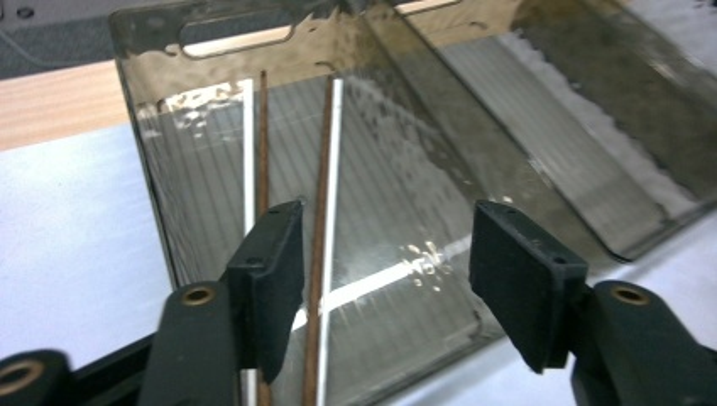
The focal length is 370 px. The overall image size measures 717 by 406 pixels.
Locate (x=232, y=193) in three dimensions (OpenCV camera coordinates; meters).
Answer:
(-0.086, -0.007, 0.252)

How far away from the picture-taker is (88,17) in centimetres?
130.5

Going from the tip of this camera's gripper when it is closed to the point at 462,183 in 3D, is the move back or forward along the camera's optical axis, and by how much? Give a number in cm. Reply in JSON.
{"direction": "forward", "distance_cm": 9.1}

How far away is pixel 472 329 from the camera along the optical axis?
228 mm

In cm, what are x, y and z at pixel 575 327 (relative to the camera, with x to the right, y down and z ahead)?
(4.2, 2.4, 7.1)

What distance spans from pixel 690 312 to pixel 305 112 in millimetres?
314

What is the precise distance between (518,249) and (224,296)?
62mm

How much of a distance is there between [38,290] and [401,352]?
8.45 inches

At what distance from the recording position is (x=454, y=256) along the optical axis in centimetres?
24.9

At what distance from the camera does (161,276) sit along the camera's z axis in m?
0.222

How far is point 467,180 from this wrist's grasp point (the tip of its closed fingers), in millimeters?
101

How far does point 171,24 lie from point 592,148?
0.344 metres

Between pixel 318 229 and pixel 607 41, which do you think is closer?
pixel 318 229

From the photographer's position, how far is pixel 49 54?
47.52 inches

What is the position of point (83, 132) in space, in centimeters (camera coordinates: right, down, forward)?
(-20.1, -5.2, 26.6)

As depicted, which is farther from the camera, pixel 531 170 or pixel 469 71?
pixel 469 71

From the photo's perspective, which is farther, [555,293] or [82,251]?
[82,251]

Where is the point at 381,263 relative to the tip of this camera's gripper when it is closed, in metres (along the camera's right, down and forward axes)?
(0.005, 0.032, 0.127)

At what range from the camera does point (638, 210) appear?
0.945ft

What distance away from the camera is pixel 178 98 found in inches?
11.32

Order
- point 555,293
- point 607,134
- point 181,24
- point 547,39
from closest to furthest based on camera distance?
point 555,293 < point 181,24 < point 607,134 < point 547,39

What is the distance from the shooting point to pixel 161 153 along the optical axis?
259 mm

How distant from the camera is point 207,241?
23.4 centimetres

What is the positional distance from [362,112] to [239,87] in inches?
4.07

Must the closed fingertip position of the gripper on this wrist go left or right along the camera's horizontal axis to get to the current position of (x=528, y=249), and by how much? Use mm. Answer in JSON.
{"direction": "right", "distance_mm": 27}

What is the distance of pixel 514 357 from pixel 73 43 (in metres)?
1.608

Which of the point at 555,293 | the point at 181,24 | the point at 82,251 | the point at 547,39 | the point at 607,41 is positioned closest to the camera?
the point at 555,293
